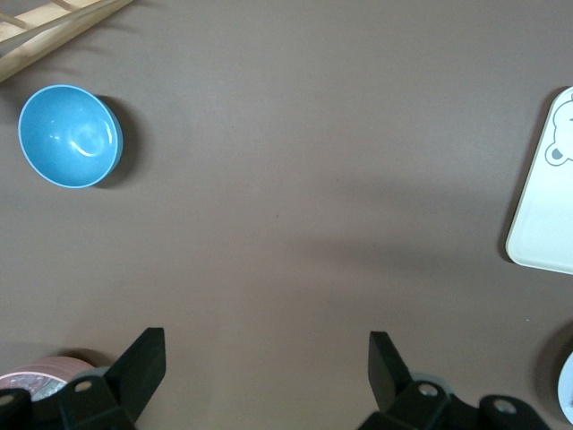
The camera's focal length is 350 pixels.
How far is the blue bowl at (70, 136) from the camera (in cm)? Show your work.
True span ≈ 13.0 cm
Opposite edges: (35, 169), (102, 102)
Span in pixels = √((102 − 35)² + (169 − 102)²) = 95 px
Depth = focal length × true span / span in pixels = 350 × 13.0 / 95 = 47.9 cm
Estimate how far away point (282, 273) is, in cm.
55.1
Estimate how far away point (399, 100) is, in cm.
49.3
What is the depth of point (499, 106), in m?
0.492
